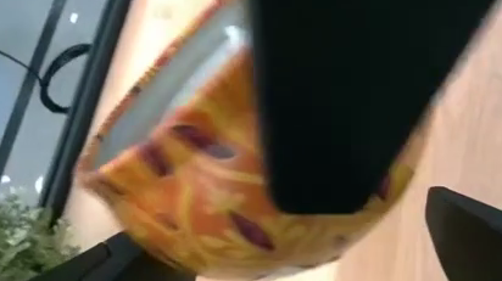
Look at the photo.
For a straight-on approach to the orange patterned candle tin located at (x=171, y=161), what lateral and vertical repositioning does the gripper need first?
Left: 2.5 cm; up: 3.2 cm
